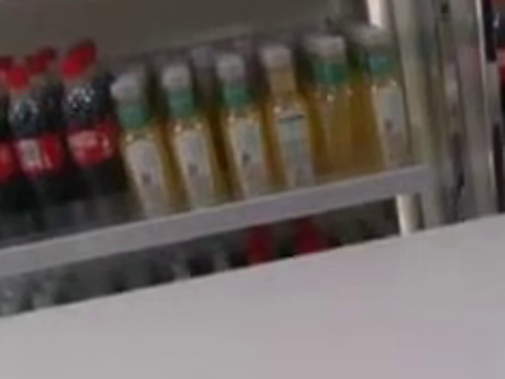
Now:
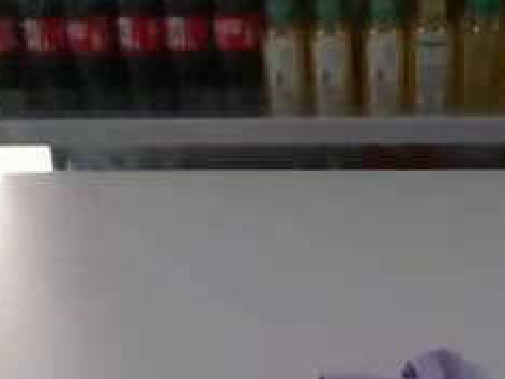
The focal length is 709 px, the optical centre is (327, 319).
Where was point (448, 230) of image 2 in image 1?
[351, 311]
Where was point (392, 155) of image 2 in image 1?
[275, 230]
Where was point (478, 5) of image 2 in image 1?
[326, 75]
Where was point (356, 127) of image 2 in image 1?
[233, 212]
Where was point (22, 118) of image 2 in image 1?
out of view
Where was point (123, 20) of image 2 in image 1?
out of view
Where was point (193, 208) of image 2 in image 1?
[81, 344]
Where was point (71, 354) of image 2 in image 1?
out of view
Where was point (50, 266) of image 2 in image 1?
out of view
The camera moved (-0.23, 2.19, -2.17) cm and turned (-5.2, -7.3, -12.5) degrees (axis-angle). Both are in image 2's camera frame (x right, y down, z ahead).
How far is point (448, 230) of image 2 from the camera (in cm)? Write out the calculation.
Same point in image 1: (351, 311)
Lens distortion: small
With the camera's turn undone = (351, 311) rotated by (5.2, 7.3, 12.5) degrees = (450, 262)
Parallax in y = 262 - 230 = 32 px
Pixels from centre = 262 - 319 = -57 px
Depth = (focal length * move down - pixels from centre * move ahead) / parallax = (709 * 2.19 - (-57) * (-2.17)) / 32 = (1552.71 - 123.69) / 32 = 1429.02 / 32 = 44.7 cm
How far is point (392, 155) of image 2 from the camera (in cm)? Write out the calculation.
Same point in image 1: (275, 230)
Lens distortion: small
With the camera's turn undone = (275, 230) rotated by (5.2, 7.3, 12.5) degrees = (393, 165)
Parallax in y = 165 - 155 = 10 px
Pixels from centre = 165 - 319 = -154 px
Depth = (focal length * move down - pixels from centre * move ahead) / parallax = (709 * 2.19 - (-154) * (-2.17)) / 10 = (1552.71 - 334.18) / 10 = 1218.53 / 10 = 121.9 cm
